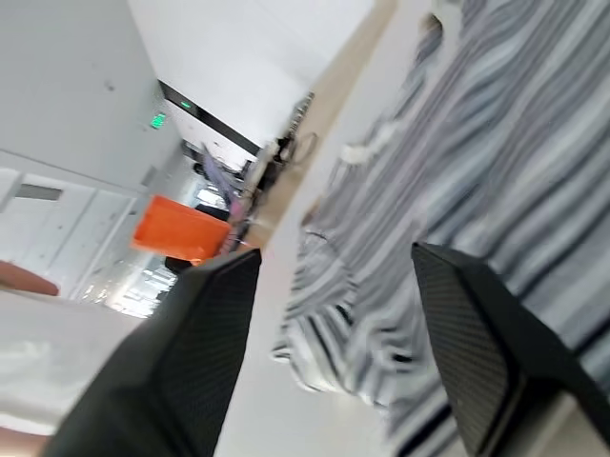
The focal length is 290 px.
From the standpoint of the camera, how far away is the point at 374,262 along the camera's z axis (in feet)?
0.693

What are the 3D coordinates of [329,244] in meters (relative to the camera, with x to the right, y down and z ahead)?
(0.013, 0.000, 0.285)

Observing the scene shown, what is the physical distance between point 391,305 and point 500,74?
6.54 inches

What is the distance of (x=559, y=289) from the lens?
0.113m

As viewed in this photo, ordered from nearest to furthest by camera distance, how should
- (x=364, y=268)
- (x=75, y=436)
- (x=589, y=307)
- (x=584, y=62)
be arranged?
(x=75, y=436)
(x=589, y=307)
(x=584, y=62)
(x=364, y=268)

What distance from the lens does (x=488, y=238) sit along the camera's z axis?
146 millimetres

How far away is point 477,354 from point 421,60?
1.073ft

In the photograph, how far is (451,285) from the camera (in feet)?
0.232

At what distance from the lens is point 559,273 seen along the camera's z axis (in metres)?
0.116

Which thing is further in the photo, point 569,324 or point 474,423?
point 569,324

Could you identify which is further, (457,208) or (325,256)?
(325,256)

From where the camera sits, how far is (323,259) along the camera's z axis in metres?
0.276

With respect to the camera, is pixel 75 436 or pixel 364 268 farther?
pixel 364 268

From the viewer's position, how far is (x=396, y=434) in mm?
131

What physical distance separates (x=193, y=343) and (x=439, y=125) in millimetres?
224

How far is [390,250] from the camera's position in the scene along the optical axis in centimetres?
20.1

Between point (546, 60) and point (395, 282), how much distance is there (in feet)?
0.506

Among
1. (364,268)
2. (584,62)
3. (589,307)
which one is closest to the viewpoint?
(589,307)

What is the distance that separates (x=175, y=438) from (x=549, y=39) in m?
0.254

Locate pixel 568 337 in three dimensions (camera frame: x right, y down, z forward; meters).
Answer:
(0.091, 0.034, 0.104)

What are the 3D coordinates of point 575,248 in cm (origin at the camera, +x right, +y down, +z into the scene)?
(10.4, 0.2, 11.6)

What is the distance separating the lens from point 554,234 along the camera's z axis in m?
0.124

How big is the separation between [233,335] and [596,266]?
5.19 inches
